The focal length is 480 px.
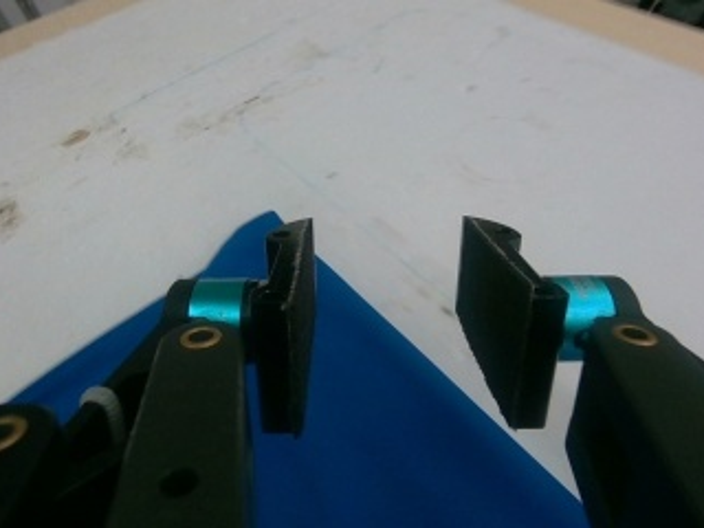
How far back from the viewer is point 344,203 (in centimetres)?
22.7

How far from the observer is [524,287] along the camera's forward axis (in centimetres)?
8.1

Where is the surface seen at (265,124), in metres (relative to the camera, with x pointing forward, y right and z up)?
(0.271, -0.050, 0.080)

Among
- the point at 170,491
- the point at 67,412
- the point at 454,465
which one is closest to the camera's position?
the point at 170,491

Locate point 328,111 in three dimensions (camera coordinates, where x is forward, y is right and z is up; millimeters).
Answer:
(272, -13, 87)

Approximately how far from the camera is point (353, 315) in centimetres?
18.6

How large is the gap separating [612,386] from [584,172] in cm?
18.7

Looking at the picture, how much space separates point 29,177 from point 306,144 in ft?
0.514

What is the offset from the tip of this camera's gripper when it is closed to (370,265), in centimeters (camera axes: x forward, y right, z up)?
(9.1, 0.2, 0.6)

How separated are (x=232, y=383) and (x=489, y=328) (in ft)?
0.180

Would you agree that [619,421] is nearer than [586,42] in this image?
Yes

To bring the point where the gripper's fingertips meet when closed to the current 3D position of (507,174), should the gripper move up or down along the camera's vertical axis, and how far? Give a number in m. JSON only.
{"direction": "up", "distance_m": 0.049}

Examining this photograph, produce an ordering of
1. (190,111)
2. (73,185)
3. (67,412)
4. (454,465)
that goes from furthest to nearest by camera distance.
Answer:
(190,111) → (73,185) → (67,412) → (454,465)

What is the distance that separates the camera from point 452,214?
8.56 inches

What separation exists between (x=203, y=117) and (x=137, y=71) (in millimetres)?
84

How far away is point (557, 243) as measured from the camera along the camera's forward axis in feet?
0.665

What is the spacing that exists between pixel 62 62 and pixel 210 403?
0.376 metres

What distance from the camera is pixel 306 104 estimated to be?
278 millimetres

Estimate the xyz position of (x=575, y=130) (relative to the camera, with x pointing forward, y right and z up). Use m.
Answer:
(0.244, 0.113, 0.068)

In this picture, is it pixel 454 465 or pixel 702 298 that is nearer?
pixel 454 465

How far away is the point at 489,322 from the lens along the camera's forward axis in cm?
9.6

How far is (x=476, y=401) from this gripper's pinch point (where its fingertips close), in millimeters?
75

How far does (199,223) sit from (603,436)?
19.9 cm

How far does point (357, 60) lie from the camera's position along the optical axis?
0.303 meters

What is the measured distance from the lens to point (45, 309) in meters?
0.205

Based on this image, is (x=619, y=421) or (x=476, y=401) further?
(x=476, y=401)

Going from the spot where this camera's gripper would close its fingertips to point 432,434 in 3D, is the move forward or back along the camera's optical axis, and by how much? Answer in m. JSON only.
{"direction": "forward", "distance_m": 0.044}
